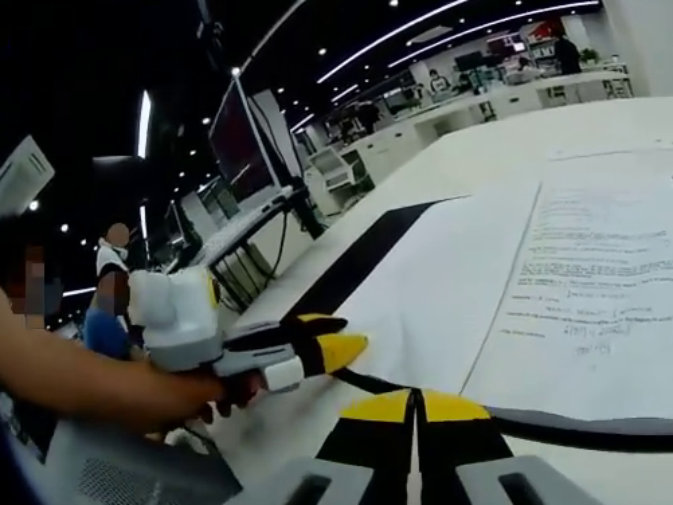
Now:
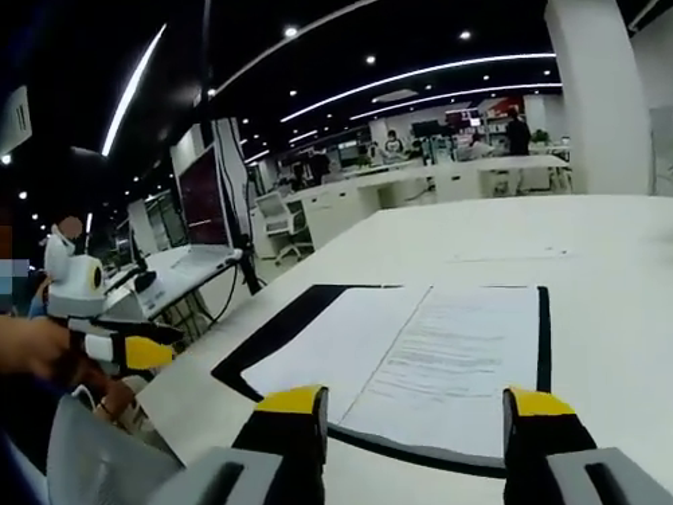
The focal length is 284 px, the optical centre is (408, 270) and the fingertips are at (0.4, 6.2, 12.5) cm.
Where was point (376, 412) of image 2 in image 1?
[526, 368]
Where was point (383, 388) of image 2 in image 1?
[523, 325]
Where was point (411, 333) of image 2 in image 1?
[539, 238]
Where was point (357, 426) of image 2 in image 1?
[497, 397]
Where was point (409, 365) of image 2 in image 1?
[552, 283]
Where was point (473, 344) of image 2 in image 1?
[629, 244]
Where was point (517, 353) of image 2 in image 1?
out of view
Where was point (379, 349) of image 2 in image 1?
[500, 267]
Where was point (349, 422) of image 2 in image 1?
[484, 393]
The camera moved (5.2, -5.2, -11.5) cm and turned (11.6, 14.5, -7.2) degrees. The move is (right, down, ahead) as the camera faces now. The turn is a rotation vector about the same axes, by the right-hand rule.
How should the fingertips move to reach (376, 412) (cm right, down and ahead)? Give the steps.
Match in image 1: (526, 368)
Lens distortion: too large to triangulate
Estimated depth ≈ 26.1 cm
Right of the camera ≈ -3.2 cm
Down from the camera ≈ 14.5 cm
Offset = (right, down, depth) - fingertips = (-3.2, 14.5, 26.1) - (0.4, 6.2, 12.5) = (-3.6, 8.3, 13.6) cm
Is that point where the fingertips would close? no
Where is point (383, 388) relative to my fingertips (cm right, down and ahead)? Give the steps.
Match in image 1: (523, 325)
Lens distortion: too large to triangulate
Estimated depth ≈ 29.3 cm
Right of the camera ≈ -2.8 cm
Down from the camera ≈ 13.0 cm
Offset = (right, down, depth) - fingertips = (-2.8, 13.0, 29.3) - (0.4, 6.2, 12.5) = (-3.2, 6.8, 16.8) cm
Is that point where the fingertips would close? no
